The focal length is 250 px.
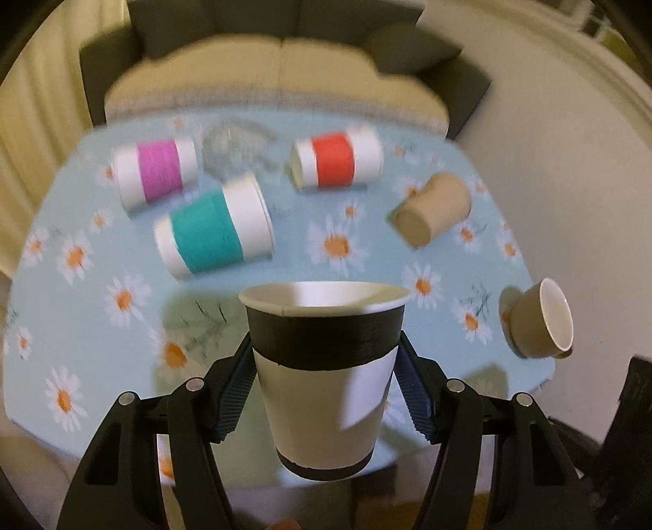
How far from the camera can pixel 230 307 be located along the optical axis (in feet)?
0.665

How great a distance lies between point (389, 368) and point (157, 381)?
0.183m

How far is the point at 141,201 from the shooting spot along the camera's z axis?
0.646 feet

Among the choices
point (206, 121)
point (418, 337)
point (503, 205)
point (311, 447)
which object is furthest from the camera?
point (503, 205)

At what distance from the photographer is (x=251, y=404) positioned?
0.559 feet

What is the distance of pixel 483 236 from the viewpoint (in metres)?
0.331

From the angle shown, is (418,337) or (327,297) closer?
(327,297)

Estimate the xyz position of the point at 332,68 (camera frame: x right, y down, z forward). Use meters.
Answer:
(0.016, -0.639, 0.596)

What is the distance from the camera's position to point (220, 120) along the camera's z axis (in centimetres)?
31.6

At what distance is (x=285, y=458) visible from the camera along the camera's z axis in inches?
3.72

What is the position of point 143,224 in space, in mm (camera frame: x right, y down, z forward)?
(-197, -52, 213)

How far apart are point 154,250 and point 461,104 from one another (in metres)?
0.940

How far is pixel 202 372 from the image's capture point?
0.172m

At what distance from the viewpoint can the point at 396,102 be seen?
0.611 meters

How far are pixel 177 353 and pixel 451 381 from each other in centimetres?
19.5

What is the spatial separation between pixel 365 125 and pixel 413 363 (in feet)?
1.403

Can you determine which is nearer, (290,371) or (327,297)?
(290,371)

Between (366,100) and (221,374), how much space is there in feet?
2.457

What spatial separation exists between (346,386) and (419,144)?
0.466 m

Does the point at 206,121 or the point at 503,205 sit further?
the point at 503,205

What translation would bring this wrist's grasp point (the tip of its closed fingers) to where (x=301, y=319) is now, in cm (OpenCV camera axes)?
(-0.7, -2.2, -5.9)

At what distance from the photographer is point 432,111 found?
0.652 metres

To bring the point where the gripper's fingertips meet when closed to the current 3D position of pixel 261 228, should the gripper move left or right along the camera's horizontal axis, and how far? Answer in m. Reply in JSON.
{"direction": "left", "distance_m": 0.048}

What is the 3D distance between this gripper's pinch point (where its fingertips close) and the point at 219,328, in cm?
10.9

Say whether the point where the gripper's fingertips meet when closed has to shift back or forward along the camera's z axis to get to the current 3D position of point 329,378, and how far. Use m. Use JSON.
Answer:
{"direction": "back", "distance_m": 0.055}

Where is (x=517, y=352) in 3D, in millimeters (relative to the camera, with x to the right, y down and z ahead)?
(250, 105, 250)

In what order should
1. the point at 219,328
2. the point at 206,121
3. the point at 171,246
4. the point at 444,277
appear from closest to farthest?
1. the point at 171,246
2. the point at 219,328
3. the point at 444,277
4. the point at 206,121
